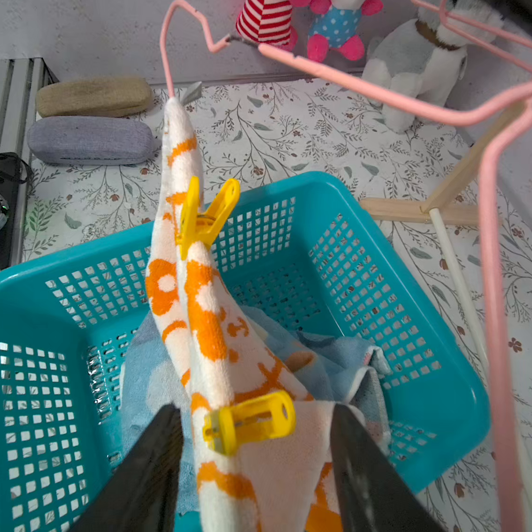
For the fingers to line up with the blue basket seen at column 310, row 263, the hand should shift 2.7 inches to the right.
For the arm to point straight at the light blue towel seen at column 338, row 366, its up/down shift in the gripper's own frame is 6.2 inches down.
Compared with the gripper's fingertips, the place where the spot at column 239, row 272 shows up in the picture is higher.
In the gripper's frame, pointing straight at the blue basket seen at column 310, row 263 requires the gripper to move down.
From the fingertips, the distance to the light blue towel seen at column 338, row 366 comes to 9.8 inches.
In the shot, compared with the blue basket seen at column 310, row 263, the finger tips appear lower.
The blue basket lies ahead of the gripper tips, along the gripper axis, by 11.4 inches.
